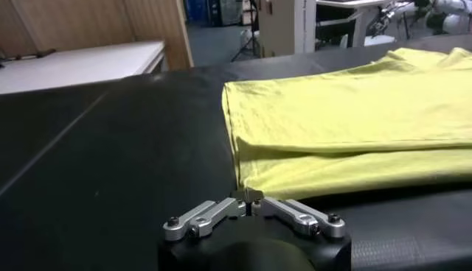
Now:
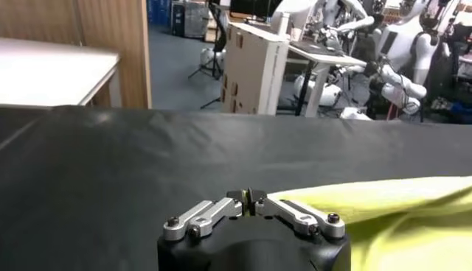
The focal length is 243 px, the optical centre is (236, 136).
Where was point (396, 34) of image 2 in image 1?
out of view
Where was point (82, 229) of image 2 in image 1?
[151, 131]
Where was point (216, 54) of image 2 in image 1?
[254, 33]
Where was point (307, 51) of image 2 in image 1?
[340, 1]
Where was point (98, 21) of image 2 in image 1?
[143, 19]
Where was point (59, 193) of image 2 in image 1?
[135, 118]
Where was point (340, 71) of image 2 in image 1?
[388, 16]
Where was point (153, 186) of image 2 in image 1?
[196, 107]
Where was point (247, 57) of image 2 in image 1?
[278, 21]
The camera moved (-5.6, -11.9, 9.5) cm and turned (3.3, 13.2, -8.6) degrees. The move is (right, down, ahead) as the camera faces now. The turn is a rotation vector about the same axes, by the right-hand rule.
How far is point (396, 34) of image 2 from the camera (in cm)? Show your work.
Same point in image 1: out of view, so can't triangulate
Depth by eye ≈ 182.8 cm
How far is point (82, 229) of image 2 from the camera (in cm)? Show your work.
Same point in image 1: (151, 131)
Lens distortion: small
Corrected for the turn = (151, 131) rotated by (-3.3, -13.2, 8.6) degrees = (83, 127)
Disparity in y = 127 − 229 = -102 px
Pixels from centre = 127 − 136 = -9 px
Depth = (focal length × move down − pixels from centre × move ahead) / disparity = (243 × (-11.9) − (-9) × 9.5) / (-102) = (-2891.7 − (-85.5)) / (-102) = -2806.2 / (-102) = 27.5 cm
